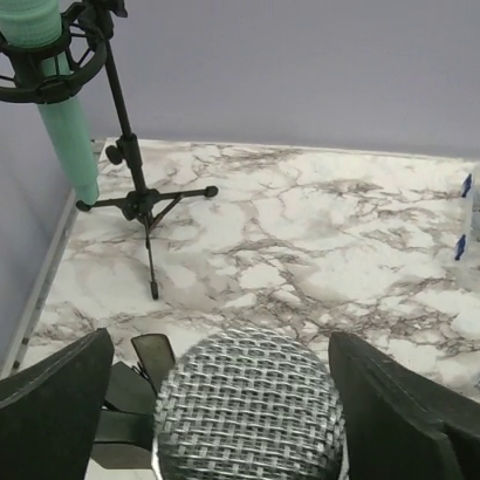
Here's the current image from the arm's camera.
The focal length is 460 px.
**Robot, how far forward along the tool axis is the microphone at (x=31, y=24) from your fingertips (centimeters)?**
about 24.8 centimeters

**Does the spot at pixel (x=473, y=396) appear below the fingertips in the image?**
yes

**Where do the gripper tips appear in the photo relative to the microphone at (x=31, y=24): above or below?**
below

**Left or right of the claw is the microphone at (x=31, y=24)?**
left

